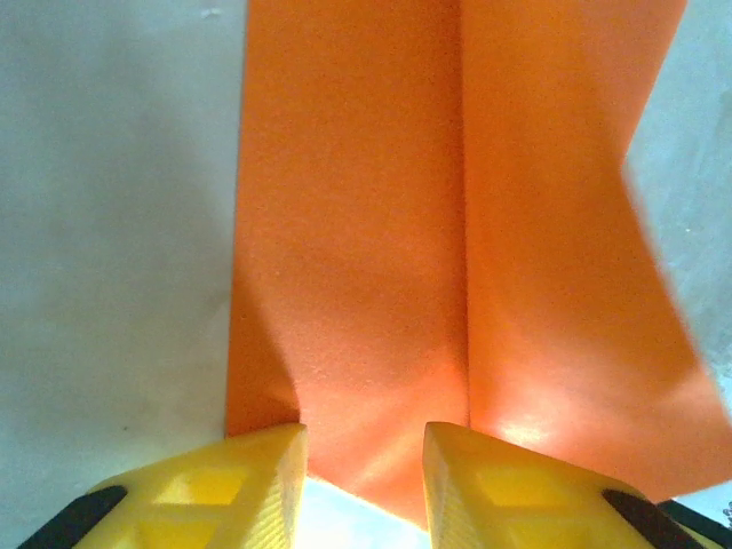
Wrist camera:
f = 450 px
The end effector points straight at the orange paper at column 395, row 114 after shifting 0.5 centimetres right and 6.4 centimetres up.
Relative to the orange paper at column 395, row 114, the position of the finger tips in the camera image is lower.
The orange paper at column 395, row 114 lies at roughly 6.9 centimetres from the camera.
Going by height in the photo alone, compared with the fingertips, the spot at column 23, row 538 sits lower.
